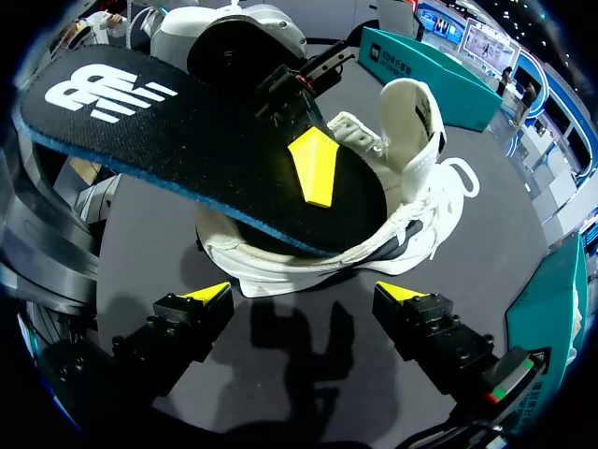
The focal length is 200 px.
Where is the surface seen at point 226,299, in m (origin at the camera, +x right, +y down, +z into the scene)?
(-0.043, 0.048, 0.099)

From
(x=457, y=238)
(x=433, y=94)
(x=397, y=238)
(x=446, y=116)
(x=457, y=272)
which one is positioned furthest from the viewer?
(x=446, y=116)

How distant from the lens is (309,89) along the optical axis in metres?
0.123

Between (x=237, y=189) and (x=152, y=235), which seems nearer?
(x=237, y=189)

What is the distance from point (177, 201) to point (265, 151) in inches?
8.09

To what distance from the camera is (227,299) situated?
0.332 ft

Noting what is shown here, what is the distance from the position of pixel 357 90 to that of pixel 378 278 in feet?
1.337

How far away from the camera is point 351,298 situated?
0.596ft

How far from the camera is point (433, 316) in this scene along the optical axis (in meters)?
0.066

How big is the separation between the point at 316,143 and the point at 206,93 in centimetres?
6.2

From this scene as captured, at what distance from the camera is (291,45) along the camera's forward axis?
11.6 cm

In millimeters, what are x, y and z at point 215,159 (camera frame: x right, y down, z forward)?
(-33, -21, 67)

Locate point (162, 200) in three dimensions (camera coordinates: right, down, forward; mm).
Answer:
(-201, -21, 229)

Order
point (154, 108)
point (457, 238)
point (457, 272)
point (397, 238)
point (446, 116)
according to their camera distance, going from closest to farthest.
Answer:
point (154, 108), point (397, 238), point (457, 272), point (457, 238), point (446, 116)

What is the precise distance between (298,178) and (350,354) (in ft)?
0.559

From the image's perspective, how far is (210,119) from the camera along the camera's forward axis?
0.230 feet

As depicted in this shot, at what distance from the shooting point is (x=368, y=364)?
148 millimetres

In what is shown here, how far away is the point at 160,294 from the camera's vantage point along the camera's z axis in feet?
0.560

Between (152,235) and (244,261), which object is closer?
(244,261)

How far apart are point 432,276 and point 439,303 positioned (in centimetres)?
15.1

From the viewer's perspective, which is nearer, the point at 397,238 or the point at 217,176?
the point at 217,176

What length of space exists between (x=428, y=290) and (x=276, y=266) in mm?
183

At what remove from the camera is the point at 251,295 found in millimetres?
172
